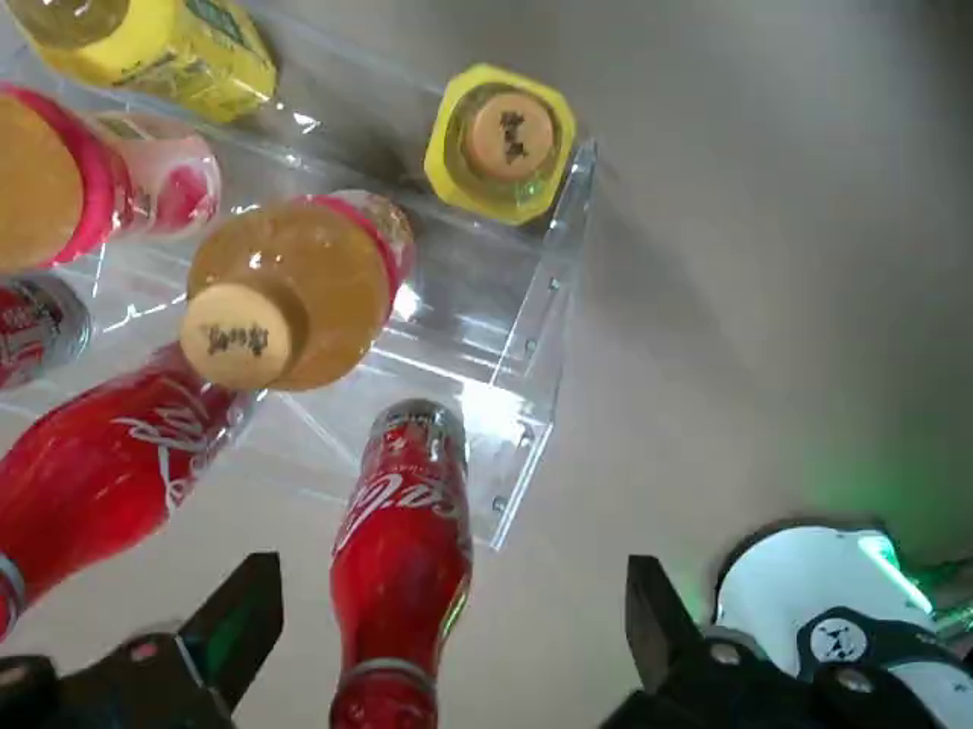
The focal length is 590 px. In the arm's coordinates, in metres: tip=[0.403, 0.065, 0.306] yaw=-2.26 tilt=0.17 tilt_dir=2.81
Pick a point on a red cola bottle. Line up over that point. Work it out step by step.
Red cola bottle: at (400, 562)
Where the gripper would land: (460, 324)
Gap right in the picture ~ -0.019 m
Gap up in the picture ~ -0.019 m
Picture right, in the arm's axes = (cos(yaw), sin(yaw)) = (cos(-2.26), sin(-2.26)) = (-0.636, -0.772)
Picture up, in the arm's axes = (-sin(yaw), cos(yaw)) = (0.772, -0.636)
Move = gap right * picture right + gap up * picture up = -0.019 * (-0.636, -0.772) + (-0.019) * (0.772, -0.636) = (-0.003, 0.027) m
Goal = tip + move = (0.403, 0.065) + (-0.003, 0.027) = (0.400, 0.092) m
Distance to move = sqrt((-0.003)**2 + 0.027**2) = 0.027 m
Lined up before the move (within 0.02 m)? 0.027 >= 0.02, so no
